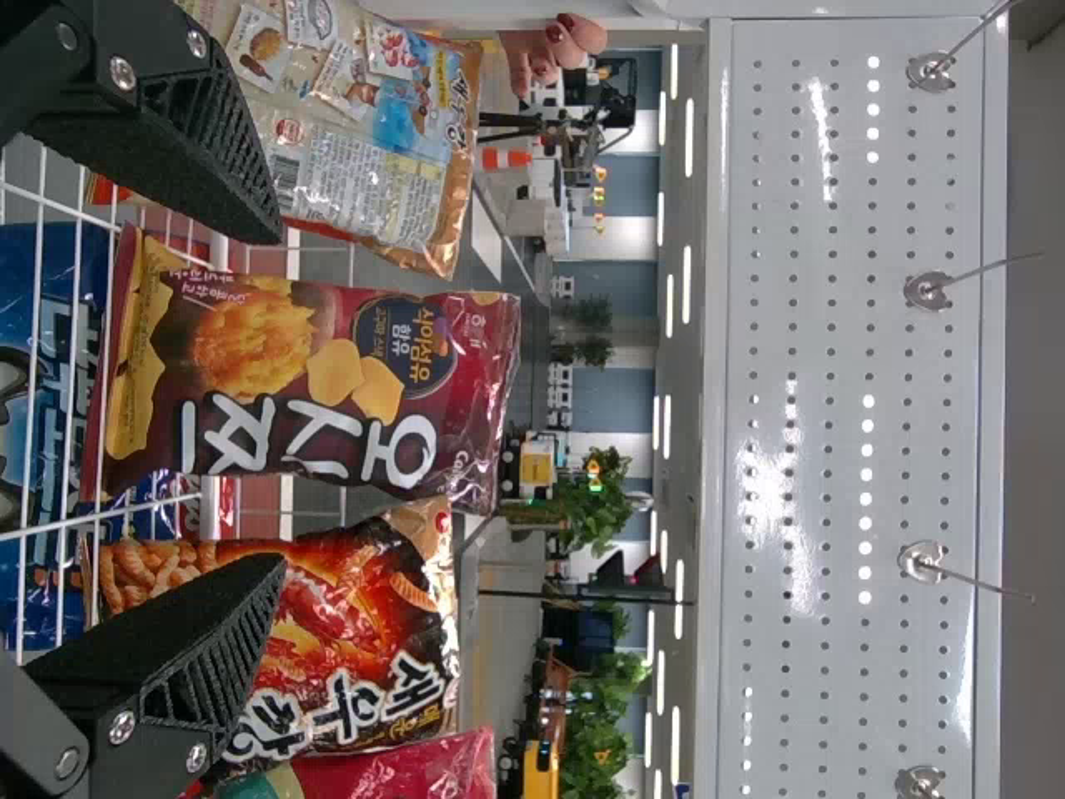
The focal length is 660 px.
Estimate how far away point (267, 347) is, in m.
0.376
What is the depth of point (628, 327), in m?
7.823
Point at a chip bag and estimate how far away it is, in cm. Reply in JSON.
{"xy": [245, 373], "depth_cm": 37.0}
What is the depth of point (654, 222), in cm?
771.4
